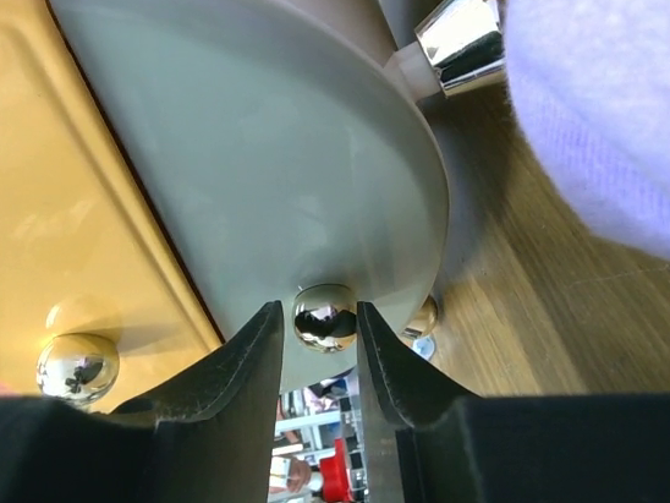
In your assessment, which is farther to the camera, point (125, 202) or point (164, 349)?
point (164, 349)

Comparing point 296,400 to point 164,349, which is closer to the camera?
point 164,349

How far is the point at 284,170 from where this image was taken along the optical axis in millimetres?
104

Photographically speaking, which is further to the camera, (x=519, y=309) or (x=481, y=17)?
(x=519, y=309)

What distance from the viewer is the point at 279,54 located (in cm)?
8.1

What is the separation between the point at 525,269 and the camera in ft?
0.466

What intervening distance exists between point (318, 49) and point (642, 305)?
0.080m

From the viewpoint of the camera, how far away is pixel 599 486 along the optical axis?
30 millimetres

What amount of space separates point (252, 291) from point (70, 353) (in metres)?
0.056

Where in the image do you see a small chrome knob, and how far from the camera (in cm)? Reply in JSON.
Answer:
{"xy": [325, 320], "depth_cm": 14.4}

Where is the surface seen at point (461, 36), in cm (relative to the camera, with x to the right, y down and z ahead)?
(2.7, -4.6, 10.2)

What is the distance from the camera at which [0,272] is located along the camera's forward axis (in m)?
0.113

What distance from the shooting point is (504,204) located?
0.489ft

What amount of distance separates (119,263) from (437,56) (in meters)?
0.089

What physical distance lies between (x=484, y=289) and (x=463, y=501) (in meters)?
0.151

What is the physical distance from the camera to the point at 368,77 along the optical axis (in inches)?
3.59

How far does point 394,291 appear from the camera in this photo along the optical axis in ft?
0.525

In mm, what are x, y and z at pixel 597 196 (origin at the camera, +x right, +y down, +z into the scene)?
(26, -6, 48)
